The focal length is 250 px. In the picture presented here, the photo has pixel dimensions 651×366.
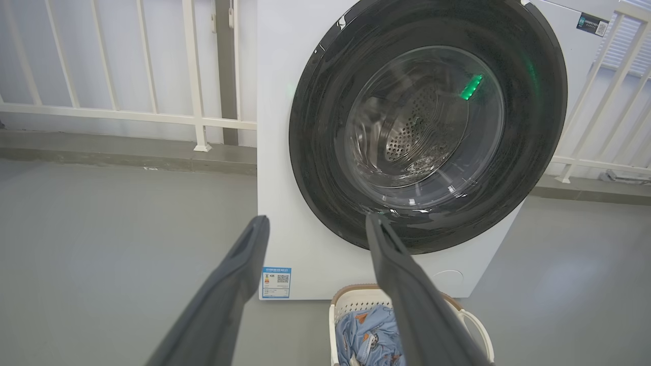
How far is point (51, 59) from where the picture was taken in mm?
915

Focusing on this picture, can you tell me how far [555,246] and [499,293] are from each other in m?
0.457

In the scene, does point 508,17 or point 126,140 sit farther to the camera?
point 126,140

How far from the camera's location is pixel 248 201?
37.20 inches

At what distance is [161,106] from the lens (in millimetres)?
1068

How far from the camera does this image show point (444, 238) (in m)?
0.500

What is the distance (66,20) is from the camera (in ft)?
2.842

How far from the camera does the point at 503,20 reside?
34.4cm

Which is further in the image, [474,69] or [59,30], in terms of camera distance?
[59,30]

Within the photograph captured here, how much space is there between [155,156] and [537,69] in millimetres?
1239

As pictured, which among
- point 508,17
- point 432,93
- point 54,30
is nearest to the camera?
point 508,17

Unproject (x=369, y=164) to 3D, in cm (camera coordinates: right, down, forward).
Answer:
(8.7, -2.2, 48.6)

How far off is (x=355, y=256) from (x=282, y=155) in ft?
0.898

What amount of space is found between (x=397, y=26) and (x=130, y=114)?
1160 mm

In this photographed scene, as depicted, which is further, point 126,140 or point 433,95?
point 126,140

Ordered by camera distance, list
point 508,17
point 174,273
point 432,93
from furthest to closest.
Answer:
1. point 174,273
2. point 432,93
3. point 508,17

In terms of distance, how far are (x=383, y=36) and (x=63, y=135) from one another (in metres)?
1.480

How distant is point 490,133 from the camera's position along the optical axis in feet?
1.477

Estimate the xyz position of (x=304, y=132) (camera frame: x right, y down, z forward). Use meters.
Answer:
(-0.029, -0.068, 0.395)

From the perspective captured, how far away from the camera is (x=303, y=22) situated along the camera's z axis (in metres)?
0.347

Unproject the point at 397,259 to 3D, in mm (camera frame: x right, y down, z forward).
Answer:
(24, 27, 83)

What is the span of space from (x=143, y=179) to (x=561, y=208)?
1.929 m

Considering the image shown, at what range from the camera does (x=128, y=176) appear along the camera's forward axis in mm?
1015
